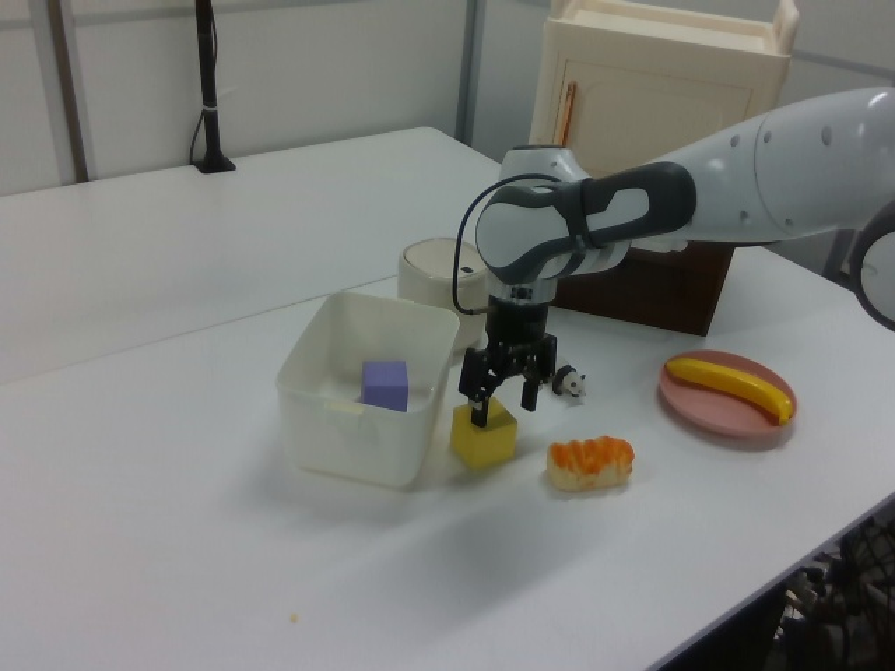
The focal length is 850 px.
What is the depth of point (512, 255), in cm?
85.1
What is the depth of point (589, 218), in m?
0.782
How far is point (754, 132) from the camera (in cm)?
70.1
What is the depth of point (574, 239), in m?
0.799
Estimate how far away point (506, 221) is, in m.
0.847
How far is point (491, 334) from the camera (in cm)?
103.5
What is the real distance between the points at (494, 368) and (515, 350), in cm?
3.4
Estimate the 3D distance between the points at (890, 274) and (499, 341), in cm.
51.4
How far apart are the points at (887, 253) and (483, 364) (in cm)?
51.9
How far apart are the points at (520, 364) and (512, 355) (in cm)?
2.4
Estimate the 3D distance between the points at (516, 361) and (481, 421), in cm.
8.7
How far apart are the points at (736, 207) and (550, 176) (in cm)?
27.4
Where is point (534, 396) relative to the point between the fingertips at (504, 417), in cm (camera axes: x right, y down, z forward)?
4.1, -2.6, 1.3
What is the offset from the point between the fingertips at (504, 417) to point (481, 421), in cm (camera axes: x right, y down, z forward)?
-3.0, 0.1, -4.1
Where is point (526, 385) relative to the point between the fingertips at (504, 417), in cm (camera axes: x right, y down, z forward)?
3.1, -4.0, 2.1
